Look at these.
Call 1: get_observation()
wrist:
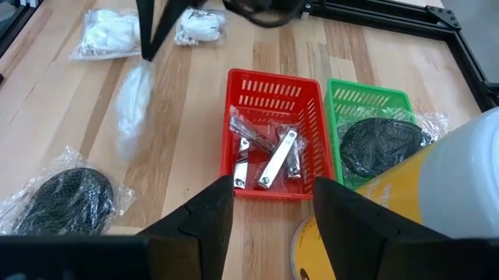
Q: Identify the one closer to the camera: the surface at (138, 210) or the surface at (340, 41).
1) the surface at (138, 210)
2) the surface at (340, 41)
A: 1
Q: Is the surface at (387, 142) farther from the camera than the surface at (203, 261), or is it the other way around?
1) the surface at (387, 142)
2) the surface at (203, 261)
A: 1
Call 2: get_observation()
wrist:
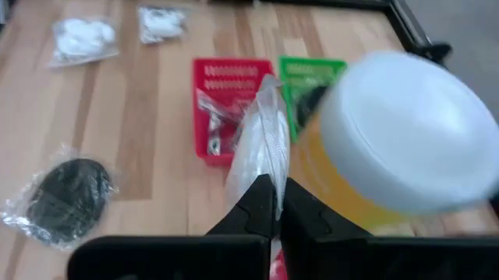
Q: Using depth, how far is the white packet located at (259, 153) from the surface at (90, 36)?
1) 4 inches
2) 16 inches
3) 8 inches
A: 2
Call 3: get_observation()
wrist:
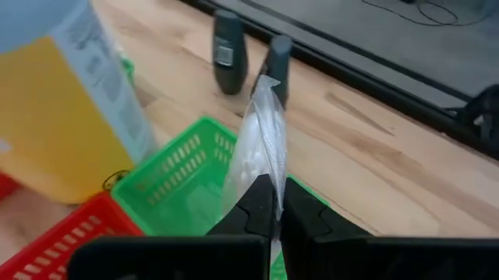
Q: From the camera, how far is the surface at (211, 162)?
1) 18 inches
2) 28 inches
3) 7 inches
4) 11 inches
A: 4
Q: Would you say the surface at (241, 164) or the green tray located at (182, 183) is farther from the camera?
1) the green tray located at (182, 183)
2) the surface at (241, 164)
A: 1
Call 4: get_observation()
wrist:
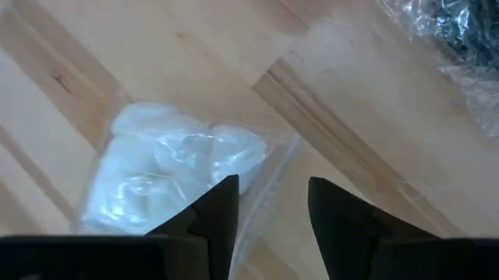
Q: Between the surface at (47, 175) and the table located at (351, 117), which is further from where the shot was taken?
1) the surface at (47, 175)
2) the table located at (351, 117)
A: 1
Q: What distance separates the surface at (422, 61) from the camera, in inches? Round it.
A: 5 inches
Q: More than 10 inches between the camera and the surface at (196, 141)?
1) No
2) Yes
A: 1
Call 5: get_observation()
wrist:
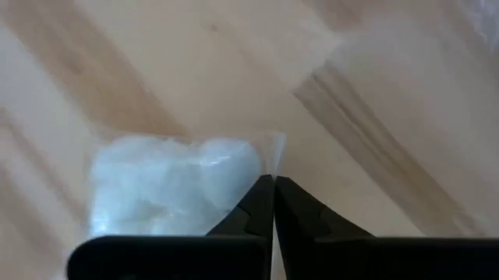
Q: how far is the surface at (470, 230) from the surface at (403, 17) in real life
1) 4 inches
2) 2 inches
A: 1
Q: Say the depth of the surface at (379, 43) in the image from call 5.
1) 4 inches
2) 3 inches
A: 1
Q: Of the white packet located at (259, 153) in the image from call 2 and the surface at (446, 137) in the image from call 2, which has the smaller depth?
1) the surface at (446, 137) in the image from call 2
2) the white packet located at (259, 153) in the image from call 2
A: 2
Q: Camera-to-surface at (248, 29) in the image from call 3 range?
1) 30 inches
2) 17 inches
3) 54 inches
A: 2
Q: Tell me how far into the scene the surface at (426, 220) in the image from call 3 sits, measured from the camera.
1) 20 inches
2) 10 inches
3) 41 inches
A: 2
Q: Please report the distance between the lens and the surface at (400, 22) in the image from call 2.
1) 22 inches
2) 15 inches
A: 1
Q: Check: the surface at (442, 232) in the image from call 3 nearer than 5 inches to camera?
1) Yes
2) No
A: 2
